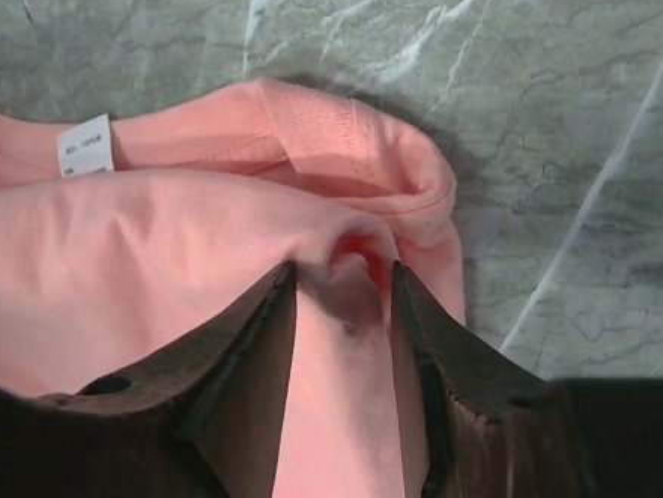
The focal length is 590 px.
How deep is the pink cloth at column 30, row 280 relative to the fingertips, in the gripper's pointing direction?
2.3 centimetres or so.
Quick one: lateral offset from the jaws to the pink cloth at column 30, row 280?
Estimate: 10.4 centimetres left.
